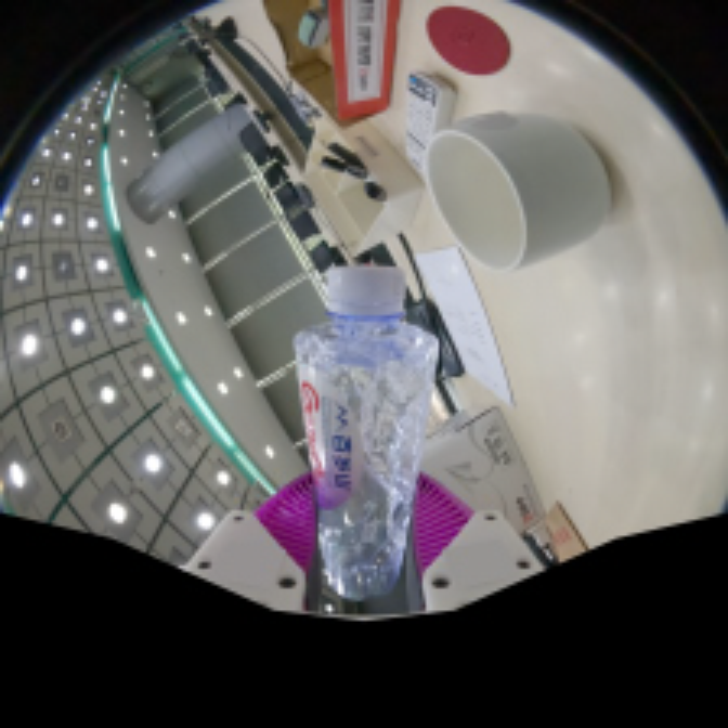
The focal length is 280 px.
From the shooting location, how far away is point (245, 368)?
5.107 meters

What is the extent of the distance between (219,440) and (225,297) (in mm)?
3238

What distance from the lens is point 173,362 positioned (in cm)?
309.4

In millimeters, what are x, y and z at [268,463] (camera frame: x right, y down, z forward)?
(-1519, 1565, 4044)

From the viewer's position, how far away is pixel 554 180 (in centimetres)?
8.4

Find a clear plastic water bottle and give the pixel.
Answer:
(365, 407)

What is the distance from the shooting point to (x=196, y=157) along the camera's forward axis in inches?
107.34

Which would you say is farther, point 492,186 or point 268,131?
point 268,131

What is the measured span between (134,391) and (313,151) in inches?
109.06

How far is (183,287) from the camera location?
397.3cm

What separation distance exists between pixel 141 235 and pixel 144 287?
1.075 metres

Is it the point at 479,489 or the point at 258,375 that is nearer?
the point at 479,489

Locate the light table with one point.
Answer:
(622, 342)

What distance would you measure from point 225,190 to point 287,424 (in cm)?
535.2

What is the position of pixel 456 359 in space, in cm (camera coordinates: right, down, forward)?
(21.4, -0.8, 64.7)

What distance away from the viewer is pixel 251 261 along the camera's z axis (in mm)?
5164

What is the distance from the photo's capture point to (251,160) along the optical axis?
4815 millimetres

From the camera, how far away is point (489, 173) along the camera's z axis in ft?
0.453

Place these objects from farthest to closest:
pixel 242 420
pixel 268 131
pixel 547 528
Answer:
pixel 242 420 > pixel 268 131 > pixel 547 528

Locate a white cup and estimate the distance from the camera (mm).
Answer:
(515, 180), 84 mm
